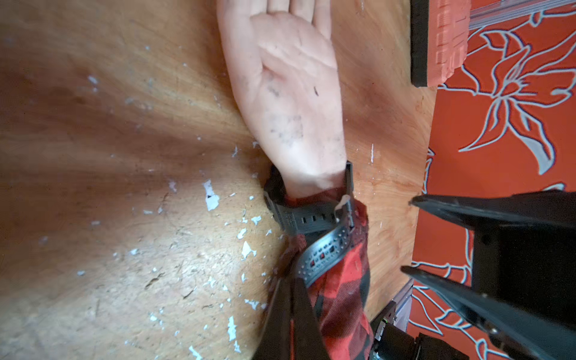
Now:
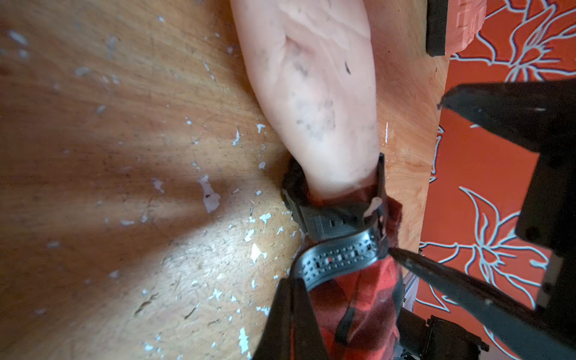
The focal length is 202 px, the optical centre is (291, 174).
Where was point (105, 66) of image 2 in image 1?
[144, 97]
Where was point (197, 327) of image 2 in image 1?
[193, 308]
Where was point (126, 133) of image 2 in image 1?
[153, 144]
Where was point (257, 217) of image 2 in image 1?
[249, 219]
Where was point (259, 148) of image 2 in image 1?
[253, 160]
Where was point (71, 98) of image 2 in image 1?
[120, 119]
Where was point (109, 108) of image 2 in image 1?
[143, 126]
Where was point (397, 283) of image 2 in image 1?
[363, 276]
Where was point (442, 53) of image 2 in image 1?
[425, 85]
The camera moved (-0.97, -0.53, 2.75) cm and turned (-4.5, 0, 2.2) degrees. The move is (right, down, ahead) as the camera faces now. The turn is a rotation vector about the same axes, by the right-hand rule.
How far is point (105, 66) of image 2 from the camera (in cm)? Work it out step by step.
Match in image 1: (144, 97)
Lens distortion: small, but non-square pixels can throw off triangulation
Depth by eye ≈ 7.3 cm
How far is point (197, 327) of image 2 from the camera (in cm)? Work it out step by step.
Match in image 1: (193, 308)
Lens distortion: small, but non-square pixels can throw off triangulation
Depth by eye ≈ 11.5 cm
